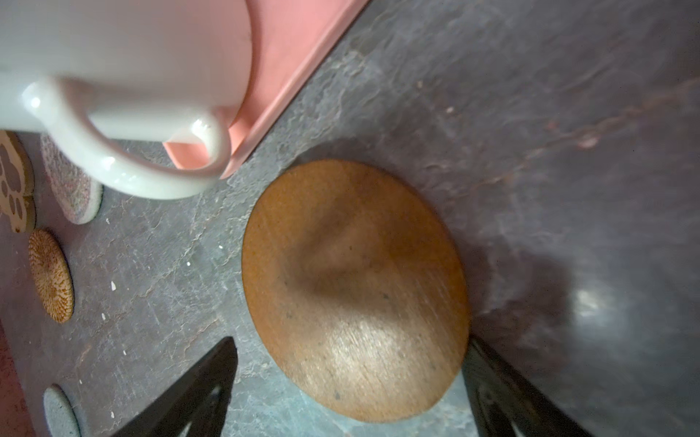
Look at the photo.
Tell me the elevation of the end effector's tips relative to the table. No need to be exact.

0.02 metres.

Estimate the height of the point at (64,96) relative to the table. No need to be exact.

0.07 metres.

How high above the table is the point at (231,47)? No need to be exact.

0.02 metres.

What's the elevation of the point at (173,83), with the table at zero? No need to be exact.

0.04 metres.

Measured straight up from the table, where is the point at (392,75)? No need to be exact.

0.00 metres.

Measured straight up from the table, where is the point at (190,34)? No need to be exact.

0.04 metres.

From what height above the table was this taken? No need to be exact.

0.10 metres.

